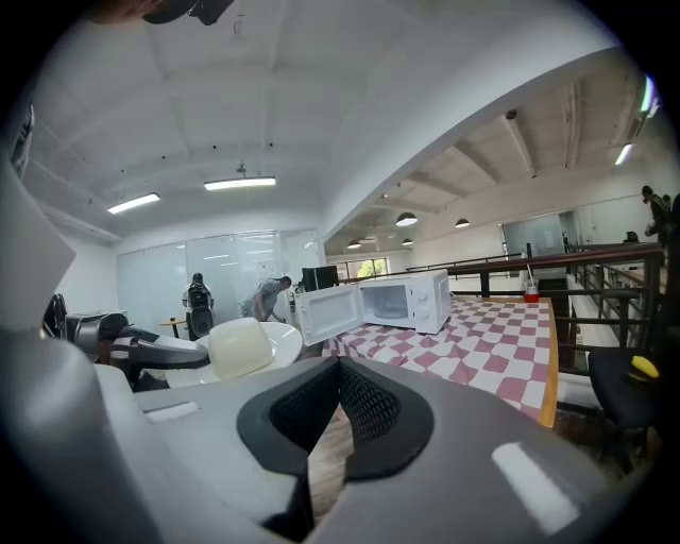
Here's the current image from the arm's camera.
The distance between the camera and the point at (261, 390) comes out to 0.06 metres.
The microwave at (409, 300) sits 0.69 metres from the camera.
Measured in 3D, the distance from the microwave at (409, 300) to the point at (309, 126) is 3.31 metres.
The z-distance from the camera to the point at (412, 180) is 3.75 metres.
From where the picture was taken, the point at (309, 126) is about 2.25 metres away.
